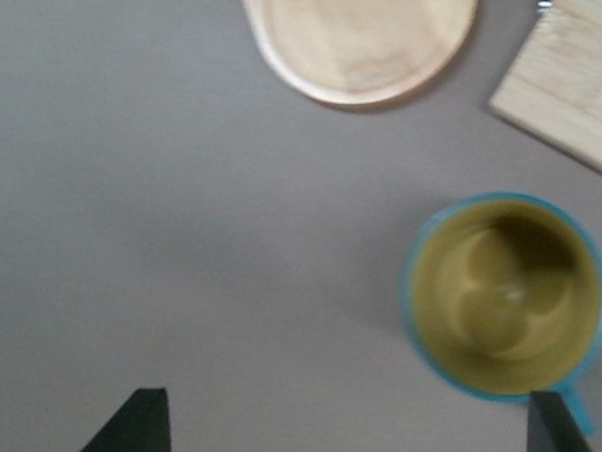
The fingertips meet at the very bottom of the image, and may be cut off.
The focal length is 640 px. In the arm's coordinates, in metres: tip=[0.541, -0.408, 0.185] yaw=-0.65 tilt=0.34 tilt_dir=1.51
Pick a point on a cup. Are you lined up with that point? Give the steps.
Cup: pixel (505, 284)
Going straight down, the gripper lands at: (438, 366)
Error right in the image ~ 0.039 m
Error up in the image ~ 0.042 m
Image right, in the arm's axes = (cos(yaw), sin(yaw)) = (cos(-0.65), sin(-0.65)) = (0.796, -0.605)
Image up, in the arm's axes = (-sin(yaw), cos(yaw)) = (0.605, 0.796)
Move = error right * image right + error up * image up = 0.039 * (0.796, -0.605) + 0.042 * (0.605, 0.796) = (0.056, 0.010) m
Goal = tip + move = (0.541, -0.408) + (0.056, 0.010) = (0.597, -0.398) m
Length of the move = sqrt(0.056**2 + 0.010**2) = 0.057 m
Lined up (within 0.02 m)? 0.057 >= 0.02, so no
